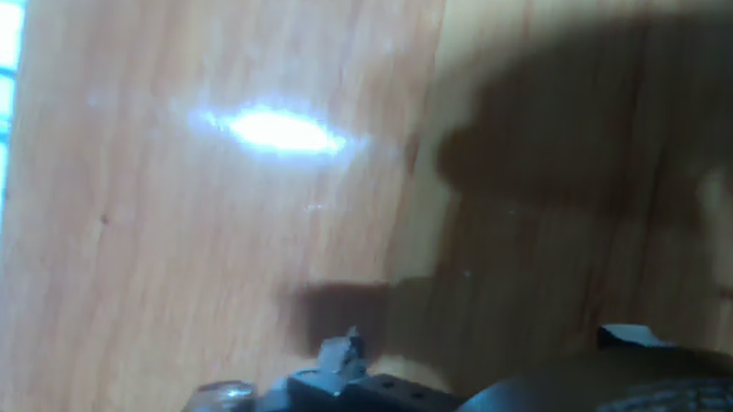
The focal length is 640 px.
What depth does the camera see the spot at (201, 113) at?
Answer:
0.263 m.
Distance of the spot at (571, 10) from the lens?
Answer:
0.262 m.
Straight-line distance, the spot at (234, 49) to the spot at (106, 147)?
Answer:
0.066 m.
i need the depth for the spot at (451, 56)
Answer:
0.263 m.
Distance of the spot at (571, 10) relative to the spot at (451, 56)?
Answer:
0.052 m.
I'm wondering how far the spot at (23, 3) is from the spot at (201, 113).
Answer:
0.082 m.
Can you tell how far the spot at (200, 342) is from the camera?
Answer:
0.276 m.
